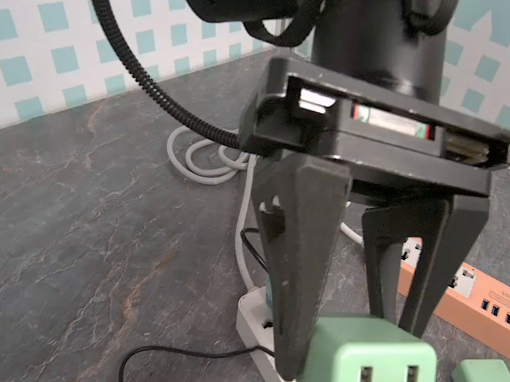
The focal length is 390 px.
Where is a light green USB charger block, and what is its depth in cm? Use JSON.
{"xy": [367, 378], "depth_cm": 12.5}
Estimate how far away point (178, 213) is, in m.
0.41
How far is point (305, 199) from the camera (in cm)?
12.2
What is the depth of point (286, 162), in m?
0.13
